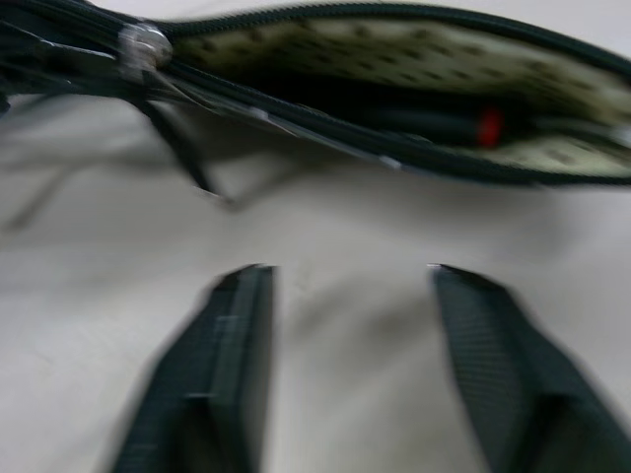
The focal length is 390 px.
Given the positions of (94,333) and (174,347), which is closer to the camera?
(174,347)

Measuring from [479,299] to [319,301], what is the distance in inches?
2.83

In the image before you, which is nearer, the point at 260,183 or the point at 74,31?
the point at 74,31

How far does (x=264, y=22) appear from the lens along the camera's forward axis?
0.10 metres

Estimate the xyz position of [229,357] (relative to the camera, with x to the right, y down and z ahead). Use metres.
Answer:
(-0.013, 0.019, 0.062)

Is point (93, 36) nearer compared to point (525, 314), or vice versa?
point (525, 314)

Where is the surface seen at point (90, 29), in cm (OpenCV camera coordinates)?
(-6.3, -5.9, 10.9)

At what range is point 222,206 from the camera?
17.2 cm

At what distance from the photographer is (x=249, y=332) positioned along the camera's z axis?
66mm

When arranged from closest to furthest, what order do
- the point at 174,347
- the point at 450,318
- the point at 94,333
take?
the point at 174,347 < the point at 450,318 < the point at 94,333

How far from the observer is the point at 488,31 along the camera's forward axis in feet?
0.32

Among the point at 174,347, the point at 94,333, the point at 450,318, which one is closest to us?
the point at 174,347

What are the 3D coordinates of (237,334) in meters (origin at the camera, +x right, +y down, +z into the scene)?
(-0.012, 0.017, 0.065)

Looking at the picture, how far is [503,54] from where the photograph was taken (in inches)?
4.04

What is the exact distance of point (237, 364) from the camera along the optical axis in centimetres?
6.1

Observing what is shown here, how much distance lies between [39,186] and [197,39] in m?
0.14

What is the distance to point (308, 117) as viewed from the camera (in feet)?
0.34

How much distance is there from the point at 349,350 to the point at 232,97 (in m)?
0.08

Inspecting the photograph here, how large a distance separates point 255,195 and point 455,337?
4.28 inches

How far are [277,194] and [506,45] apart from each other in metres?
0.10

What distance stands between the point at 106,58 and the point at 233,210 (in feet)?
0.24

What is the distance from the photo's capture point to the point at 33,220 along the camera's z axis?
18.9cm

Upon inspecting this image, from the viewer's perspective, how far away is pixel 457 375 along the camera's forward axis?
8.6 centimetres
